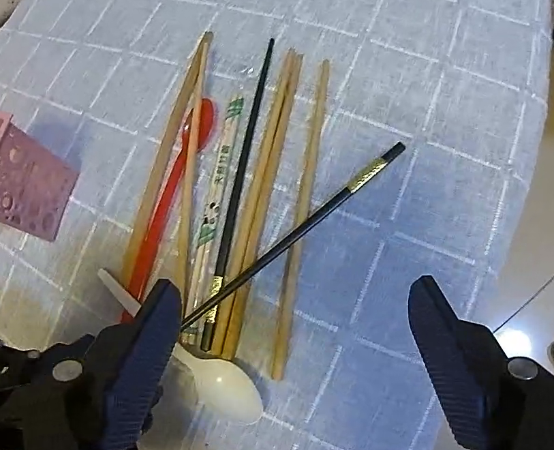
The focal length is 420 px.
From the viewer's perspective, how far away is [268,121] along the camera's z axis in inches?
12.07

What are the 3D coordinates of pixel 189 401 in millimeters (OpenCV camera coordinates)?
(-61, 123, 268)

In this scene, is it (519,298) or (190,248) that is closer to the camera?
(190,248)

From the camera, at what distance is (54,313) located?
1.002 ft

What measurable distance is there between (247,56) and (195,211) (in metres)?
0.138

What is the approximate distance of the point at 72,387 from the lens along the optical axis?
70mm

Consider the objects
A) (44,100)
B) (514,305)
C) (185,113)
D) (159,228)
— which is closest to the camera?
(159,228)

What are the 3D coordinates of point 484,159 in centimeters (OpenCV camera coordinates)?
(14.7, -4.4, 27.0)

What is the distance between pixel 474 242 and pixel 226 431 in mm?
208

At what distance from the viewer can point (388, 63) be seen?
304 millimetres

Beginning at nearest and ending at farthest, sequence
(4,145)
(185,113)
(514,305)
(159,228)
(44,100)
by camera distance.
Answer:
(4,145), (159,228), (185,113), (44,100), (514,305)

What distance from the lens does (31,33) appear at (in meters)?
0.405

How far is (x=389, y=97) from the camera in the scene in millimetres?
297

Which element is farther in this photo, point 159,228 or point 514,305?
point 514,305

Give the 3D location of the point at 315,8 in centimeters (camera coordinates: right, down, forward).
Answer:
(3.2, -18.8, 33.0)

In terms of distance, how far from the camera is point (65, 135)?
34.8 centimetres

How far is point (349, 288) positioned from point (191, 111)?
0.184 metres

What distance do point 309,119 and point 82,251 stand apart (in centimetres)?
20.8

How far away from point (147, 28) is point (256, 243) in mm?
243

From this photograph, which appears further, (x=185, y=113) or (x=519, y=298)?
(x=519, y=298)

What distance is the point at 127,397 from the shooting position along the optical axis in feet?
0.247

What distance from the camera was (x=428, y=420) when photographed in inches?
9.22
